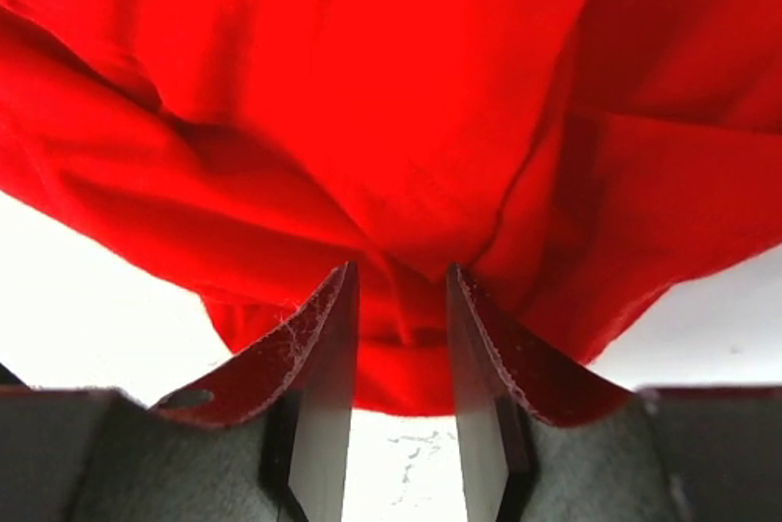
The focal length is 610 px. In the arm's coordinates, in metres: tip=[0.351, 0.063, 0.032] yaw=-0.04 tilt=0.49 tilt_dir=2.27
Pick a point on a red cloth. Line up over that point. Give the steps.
Red cloth: at (258, 55)
Going straight down, the gripper lands at: (409, 269)
Offset right in the image ≈ -0.041 m
Offset up in the image ≈ 0.050 m
Image right, in the arm's axes = (cos(yaw), sin(yaw)) = (cos(-0.04), sin(-0.04)) = (0.999, -0.040)
Image up, in the arm's axes = (-sin(yaw), cos(yaw)) = (0.040, 0.999)
Move = offset right * image right + offset up * image up = -0.041 * (0.999, -0.040) + 0.050 * (0.040, 0.999) = (-0.039, 0.052) m
Goal = tip + move = (0.351, 0.063) + (-0.039, 0.052) = (0.312, 0.115) m
Distance to move = sqrt((-0.039)^2 + 0.052^2) = 0.065 m
Lined up to begin with (within 0.02 m)? 0.065 >= 0.02, so no
